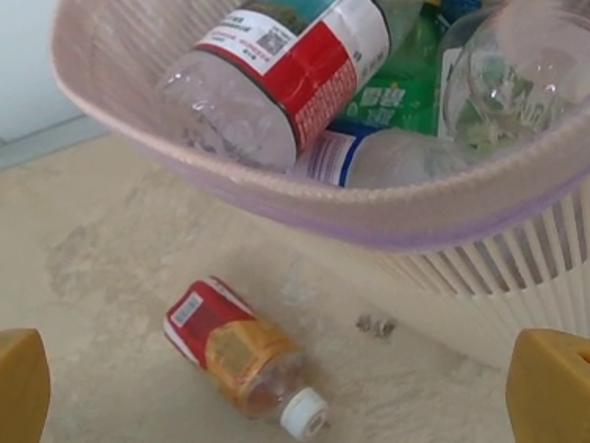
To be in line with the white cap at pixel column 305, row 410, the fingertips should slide 1.8 centimetres right.
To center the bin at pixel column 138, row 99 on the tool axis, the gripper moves 6.5 centimetres left and 4.1 centimetres down.
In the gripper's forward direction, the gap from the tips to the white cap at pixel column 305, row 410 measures 20.5 centimetres.
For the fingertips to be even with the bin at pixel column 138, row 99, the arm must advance 19.3 centimetres.
